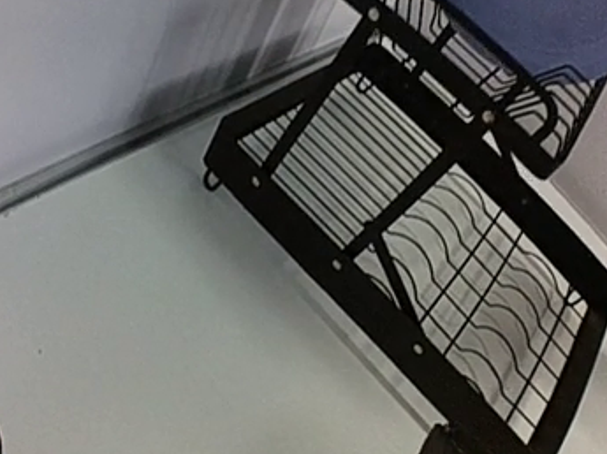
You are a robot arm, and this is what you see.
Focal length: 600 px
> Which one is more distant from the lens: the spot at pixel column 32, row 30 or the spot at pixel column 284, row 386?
The spot at pixel column 284, row 386
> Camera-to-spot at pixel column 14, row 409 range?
Around 36.4 centimeters
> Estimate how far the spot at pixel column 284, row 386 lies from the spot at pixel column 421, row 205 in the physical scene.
Around 25.6 centimeters
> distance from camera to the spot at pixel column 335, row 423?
Around 47.0 centimeters
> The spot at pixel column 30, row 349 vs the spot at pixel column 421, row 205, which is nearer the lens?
The spot at pixel column 30, row 349
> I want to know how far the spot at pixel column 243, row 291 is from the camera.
Around 49.8 centimeters
